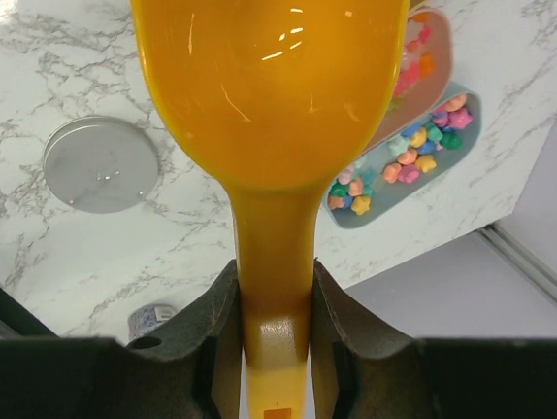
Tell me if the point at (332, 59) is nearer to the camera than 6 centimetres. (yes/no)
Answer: No
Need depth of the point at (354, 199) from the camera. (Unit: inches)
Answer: Depth: 17.2 inches.
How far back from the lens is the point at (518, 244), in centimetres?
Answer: Looks like 67.1 centimetres.
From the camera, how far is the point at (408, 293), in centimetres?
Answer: Roughly 65.8 centimetres.
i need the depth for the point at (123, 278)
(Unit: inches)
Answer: Looks like 15.8 inches.
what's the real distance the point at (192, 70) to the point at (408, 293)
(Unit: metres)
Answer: Close to 0.648 metres.
